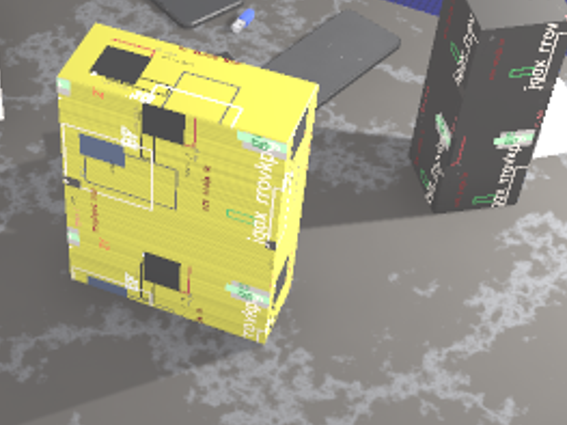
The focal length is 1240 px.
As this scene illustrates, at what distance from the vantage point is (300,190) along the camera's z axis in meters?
0.887

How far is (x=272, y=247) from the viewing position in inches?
33.83

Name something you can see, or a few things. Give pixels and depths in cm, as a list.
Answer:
- box (184,177): 84.0 cm

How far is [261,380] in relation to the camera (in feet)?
3.016

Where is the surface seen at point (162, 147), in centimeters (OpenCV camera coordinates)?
(-8.0, -4.3, 82.6)

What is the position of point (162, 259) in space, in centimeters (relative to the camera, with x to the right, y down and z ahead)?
(-8.8, 3.5, 91.1)

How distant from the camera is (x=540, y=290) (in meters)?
1.001

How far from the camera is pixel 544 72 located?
3.119ft

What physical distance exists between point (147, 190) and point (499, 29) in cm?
27.4

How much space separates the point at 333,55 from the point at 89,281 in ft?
1.125

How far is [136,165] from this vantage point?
0.847m

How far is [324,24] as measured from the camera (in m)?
1.190

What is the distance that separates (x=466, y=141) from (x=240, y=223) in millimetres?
225

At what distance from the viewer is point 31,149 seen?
106.0 cm
